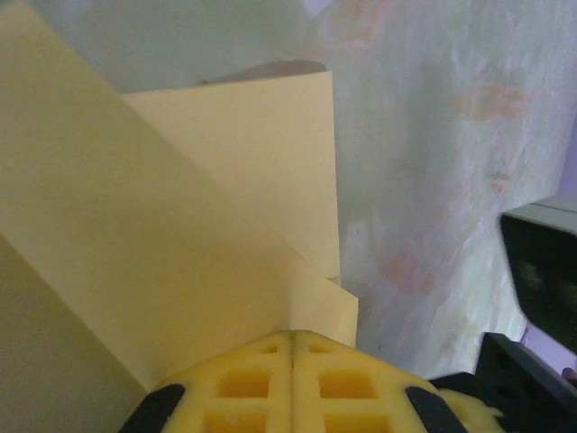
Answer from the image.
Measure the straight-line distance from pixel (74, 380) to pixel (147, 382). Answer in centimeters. They're about 1.4 centimeters apart.
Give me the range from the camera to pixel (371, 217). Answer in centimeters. The camera is 11.7 centimeters from pixel (371, 217).
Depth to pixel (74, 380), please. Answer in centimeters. About 5.7 centimeters.
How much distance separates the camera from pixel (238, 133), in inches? Depth: 2.8 inches.
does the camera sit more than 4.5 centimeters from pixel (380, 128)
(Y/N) Y
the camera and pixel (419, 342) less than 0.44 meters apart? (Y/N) Y
